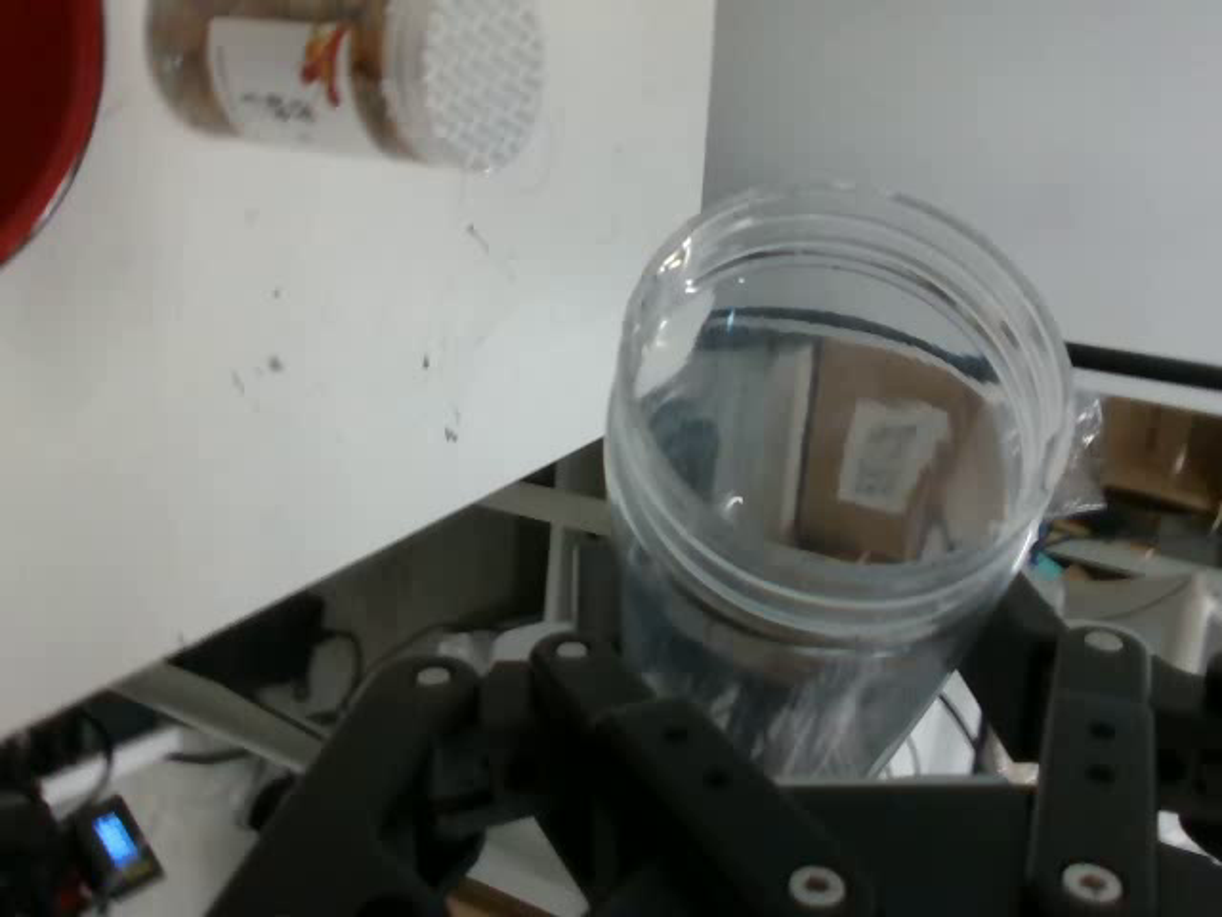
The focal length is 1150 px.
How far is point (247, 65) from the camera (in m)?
0.375
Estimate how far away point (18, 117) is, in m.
0.312
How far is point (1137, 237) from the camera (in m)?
0.937
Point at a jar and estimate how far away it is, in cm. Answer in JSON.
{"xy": [426, 81], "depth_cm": 34.4}
